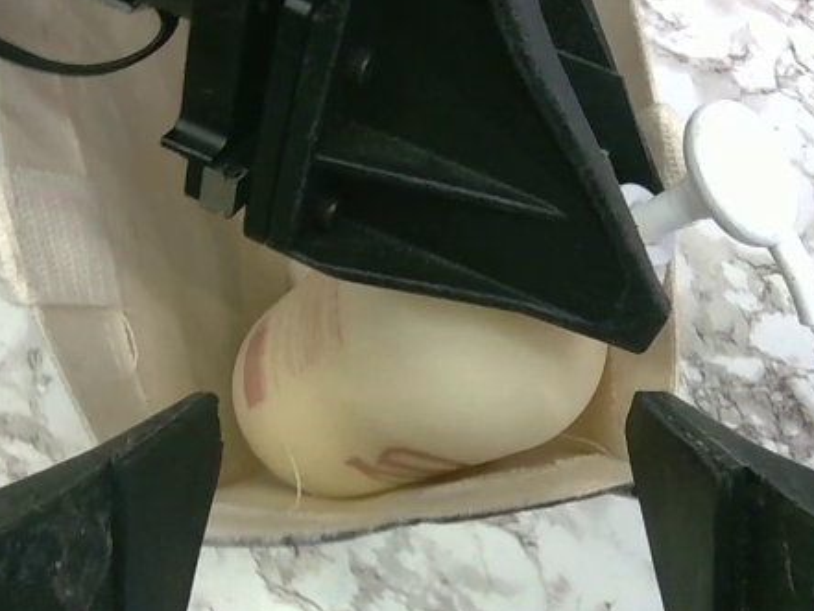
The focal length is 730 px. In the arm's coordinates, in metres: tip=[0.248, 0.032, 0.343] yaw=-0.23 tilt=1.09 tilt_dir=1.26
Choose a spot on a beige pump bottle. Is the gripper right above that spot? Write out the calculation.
Beige pump bottle: pixel (371, 392)
Going straight down, the gripper lands at: (407, 415)
Gap right in the image ≈ -0.010 m
Gap up in the image ≈ 0.006 m
Image right, in the arm's axes = (cos(yaw), sin(yaw)) = (cos(-0.23), sin(-0.23)) = (0.974, -0.228)
Image up, in the arm's axes = (-sin(yaw), cos(yaw)) = (0.228, 0.974)
Move = gap right · image right + gap up · image up = -0.010 · (0.974, -0.228) + 0.006 · (0.228, 0.974) = (-0.008, 0.008) m
Target = tip + move = (0.248, 0.032) + (-0.008, 0.008) = (0.240, 0.040) m
Length of the move = √((-0.008)² + 0.008²) = 0.011 m
Lined up (within 0.02 m)? 0.011 < 0.02, so yes
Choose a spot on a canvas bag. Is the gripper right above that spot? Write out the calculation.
Canvas bag: pixel (146, 287)
Going straight down, the gripper lands at: (407, 415)
Gap right in the image ≈ -0.078 m
Gap up in the image ≈ 0.042 m
Image right, in the arm's axes = (cos(yaw), sin(yaw)) = (cos(-0.23), sin(-0.23)) = (0.974, -0.228)
Image up, in the arm's axes = (-sin(yaw), cos(yaw)) = (0.228, 0.974)
Move = gap right · image right + gap up · image up = -0.078 · (0.974, -0.228) + 0.042 · (0.228, 0.974) = (-0.066, 0.059) m
Target = tip + move = (0.248, 0.032) + (-0.066, 0.059) = (0.182, 0.091) m
Length of the move = √((-0.066)² + 0.059²) = 0.089 m
Lined up (within 0.02 m)? 0.089 ≥ 0.02, so no
